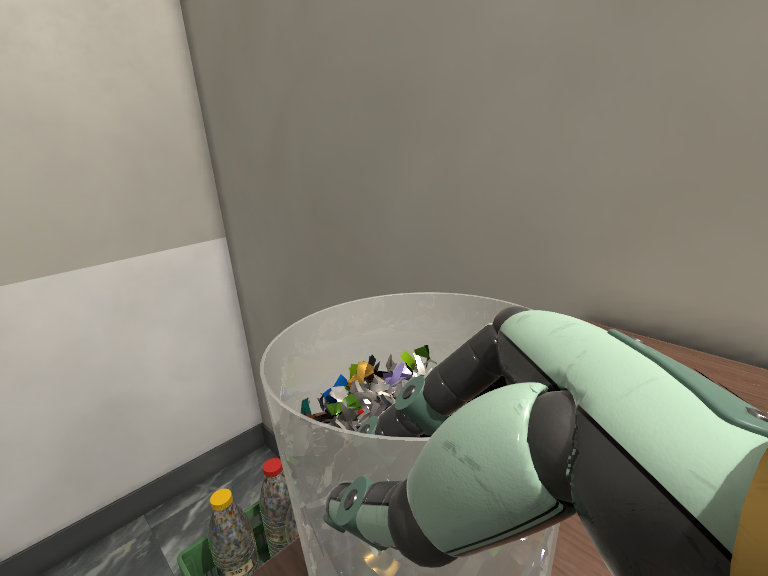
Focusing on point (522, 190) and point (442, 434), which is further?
point (522, 190)

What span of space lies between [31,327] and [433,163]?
3.235ft

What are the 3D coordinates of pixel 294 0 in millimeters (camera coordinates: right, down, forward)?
(-152, -489, 717)

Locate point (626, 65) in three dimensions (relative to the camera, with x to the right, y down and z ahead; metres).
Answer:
(0.231, -0.212, 0.401)

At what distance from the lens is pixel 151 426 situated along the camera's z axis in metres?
1.204

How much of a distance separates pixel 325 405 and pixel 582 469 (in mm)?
170

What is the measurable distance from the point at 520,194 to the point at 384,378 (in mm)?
368

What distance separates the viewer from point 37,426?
1015mm

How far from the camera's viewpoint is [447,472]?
0.080m

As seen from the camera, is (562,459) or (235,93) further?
(235,93)

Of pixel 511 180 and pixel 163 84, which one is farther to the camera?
pixel 163 84

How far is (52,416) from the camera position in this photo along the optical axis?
1031 mm

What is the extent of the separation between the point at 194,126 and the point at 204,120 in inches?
1.19

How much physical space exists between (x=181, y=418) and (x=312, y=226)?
2.589ft

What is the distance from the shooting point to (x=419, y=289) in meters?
0.697

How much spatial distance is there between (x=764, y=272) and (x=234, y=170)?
1.035m

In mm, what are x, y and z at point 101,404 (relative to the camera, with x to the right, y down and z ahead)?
(-738, 304, 1101)

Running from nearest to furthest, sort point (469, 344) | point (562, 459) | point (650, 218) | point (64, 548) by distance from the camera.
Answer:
point (562, 459) < point (469, 344) < point (650, 218) < point (64, 548)

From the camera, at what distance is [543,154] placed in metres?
0.483

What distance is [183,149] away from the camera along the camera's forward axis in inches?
43.28

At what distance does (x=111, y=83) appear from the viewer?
96.5 centimetres

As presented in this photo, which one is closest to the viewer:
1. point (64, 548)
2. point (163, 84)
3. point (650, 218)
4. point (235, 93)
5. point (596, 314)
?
point (650, 218)

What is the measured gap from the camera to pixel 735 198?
37.1cm
